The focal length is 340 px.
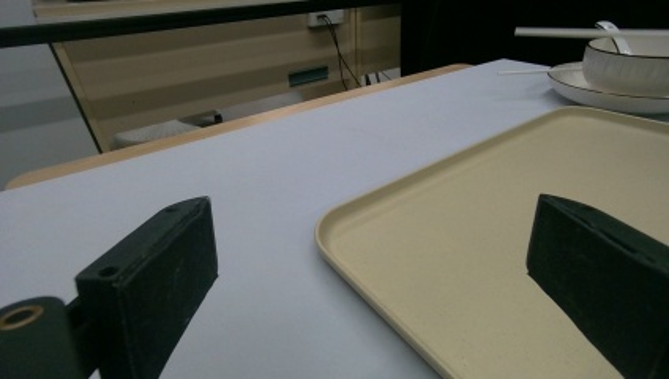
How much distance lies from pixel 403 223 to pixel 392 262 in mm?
41

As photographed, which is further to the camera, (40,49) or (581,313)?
(40,49)

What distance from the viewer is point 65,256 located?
0.788 ft

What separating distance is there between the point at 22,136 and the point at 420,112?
123.1 cm

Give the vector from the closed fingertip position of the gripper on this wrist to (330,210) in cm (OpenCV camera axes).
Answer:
(-1.3, 0.8, 13.5)

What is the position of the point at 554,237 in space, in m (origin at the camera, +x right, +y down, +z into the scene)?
(0.056, 0.012, 0.086)

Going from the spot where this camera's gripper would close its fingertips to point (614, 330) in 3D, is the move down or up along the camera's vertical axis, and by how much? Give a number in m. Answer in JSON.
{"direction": "down", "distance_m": 0.022}

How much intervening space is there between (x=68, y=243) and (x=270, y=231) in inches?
5.95

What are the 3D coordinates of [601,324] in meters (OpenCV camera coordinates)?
(0.058, 0.029, 0.074)

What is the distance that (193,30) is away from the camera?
1.21m

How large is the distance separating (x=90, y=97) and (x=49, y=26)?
32.7 cm

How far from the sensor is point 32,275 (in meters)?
0.23

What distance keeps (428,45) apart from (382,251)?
1410 mm

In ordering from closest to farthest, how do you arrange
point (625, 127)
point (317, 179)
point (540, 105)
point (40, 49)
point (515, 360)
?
1. point (515, 360)
2. point (317, 179)
3. point (625, 127)
4. point (540, 105)
5. point (40, 49)

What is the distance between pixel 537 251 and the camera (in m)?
0.09

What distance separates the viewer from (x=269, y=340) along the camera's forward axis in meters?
0.18

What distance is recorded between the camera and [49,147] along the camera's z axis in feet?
3.60

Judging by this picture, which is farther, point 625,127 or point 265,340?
point 625,127

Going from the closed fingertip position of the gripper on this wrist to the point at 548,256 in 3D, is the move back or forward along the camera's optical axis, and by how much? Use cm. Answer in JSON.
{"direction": "back", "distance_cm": 2.4}

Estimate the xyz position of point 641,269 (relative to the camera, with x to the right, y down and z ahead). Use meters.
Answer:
(0.058, 0.015, 0.064)

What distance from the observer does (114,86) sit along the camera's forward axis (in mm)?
1152

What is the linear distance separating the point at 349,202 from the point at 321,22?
1.40 m

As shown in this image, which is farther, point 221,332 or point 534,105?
point 534,105

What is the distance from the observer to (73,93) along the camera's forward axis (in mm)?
1099

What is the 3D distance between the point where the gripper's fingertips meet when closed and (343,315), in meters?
0.10

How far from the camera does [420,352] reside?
16.0cm

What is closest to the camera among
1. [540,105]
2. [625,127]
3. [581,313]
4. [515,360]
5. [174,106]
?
[581,313]
